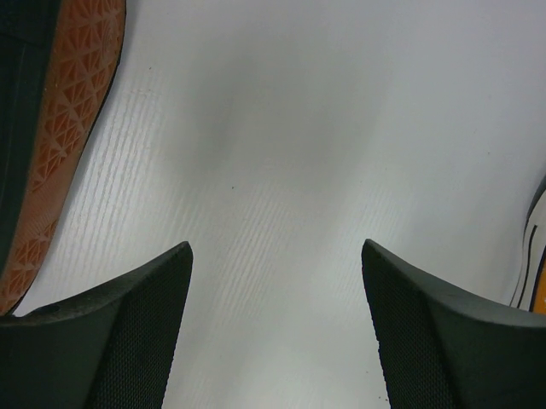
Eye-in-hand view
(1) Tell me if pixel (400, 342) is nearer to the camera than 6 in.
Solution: yes
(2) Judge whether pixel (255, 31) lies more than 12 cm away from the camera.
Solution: yes
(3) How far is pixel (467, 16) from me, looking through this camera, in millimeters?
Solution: 284 mm, roughly.
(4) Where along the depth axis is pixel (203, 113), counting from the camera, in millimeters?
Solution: About 245 mm from the camera.
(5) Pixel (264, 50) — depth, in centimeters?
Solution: Close to 24.5 cm.
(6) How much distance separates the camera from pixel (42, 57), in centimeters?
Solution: It's 13.8 cm away.
